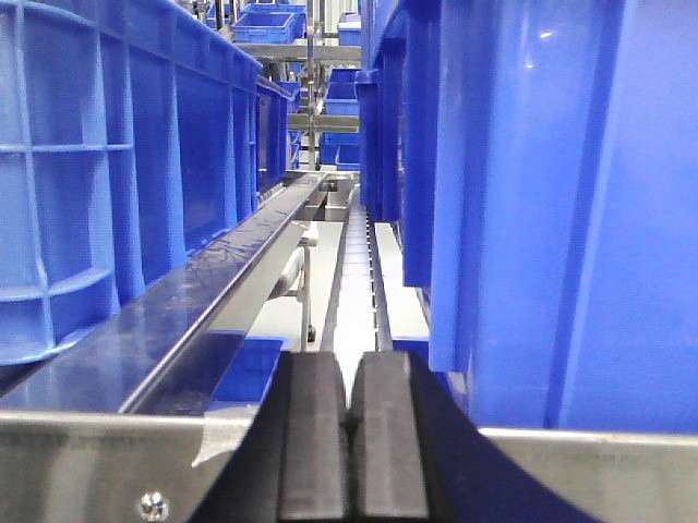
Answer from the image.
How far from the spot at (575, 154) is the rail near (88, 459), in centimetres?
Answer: Approximately 17.6 cm
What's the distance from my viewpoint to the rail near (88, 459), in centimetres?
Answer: Approximately 17.3 cm
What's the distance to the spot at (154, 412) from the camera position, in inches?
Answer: Approximately 8.1 in
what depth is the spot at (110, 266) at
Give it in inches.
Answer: Approximately 10.2 in
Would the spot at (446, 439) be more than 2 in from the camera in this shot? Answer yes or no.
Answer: Yes
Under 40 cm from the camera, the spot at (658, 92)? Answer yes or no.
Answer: Yes
